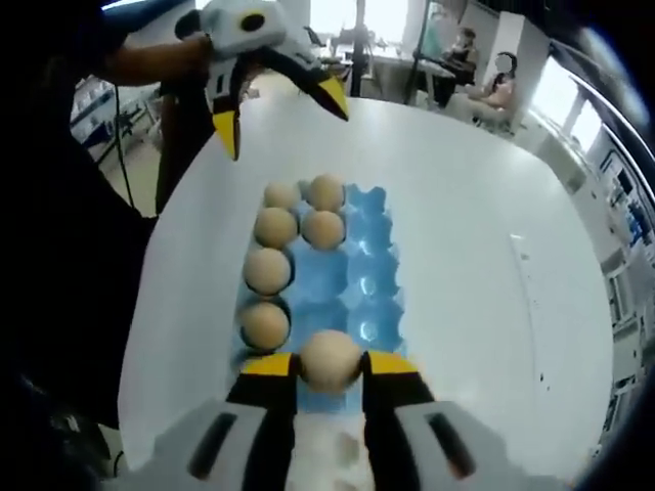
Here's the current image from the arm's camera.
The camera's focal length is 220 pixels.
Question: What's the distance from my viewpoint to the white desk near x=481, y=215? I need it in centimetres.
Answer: 28.3 cm.

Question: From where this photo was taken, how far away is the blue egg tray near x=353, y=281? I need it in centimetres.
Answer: 18.9 cm.

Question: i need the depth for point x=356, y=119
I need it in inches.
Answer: 16.2 in.

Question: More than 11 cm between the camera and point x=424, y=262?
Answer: Yes.

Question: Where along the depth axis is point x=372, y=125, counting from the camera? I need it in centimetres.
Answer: 39.9 cm.

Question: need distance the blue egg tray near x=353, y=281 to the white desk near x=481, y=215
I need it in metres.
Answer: 0.258 m.

